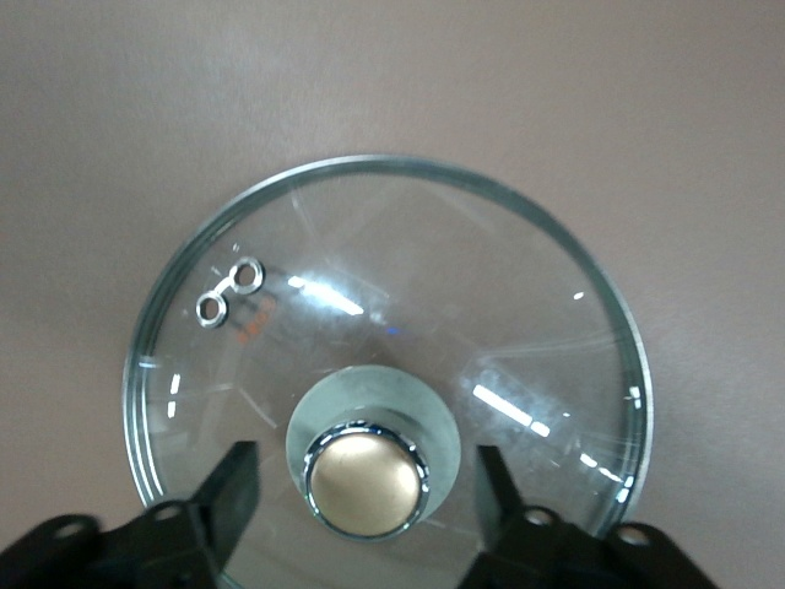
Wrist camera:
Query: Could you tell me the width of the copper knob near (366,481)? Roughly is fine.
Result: 4 centimeters
